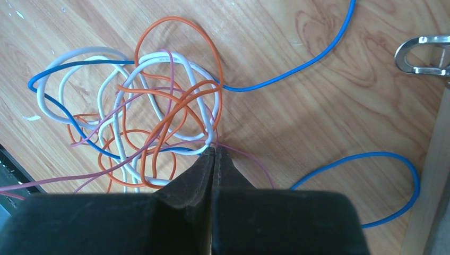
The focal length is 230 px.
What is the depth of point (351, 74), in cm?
10.3
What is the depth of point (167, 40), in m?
0.135
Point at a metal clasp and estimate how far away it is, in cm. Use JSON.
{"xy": [438, 40], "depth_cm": 8.4}
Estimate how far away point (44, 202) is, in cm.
3.3
